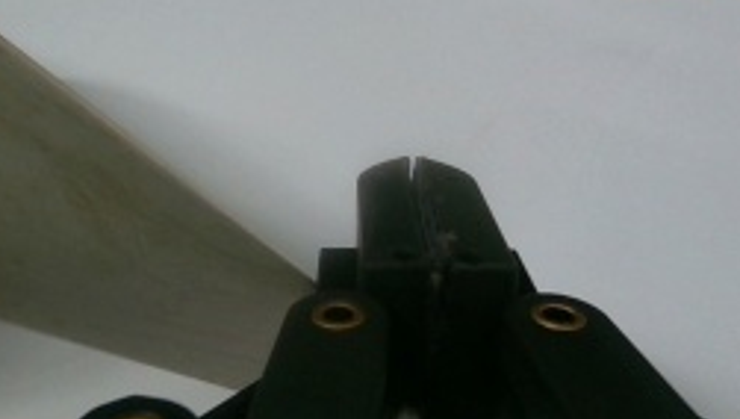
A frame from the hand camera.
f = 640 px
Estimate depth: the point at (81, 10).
348 millimetres
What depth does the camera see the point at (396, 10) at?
315 millimetres
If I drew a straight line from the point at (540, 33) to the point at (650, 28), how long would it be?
47 millimetres
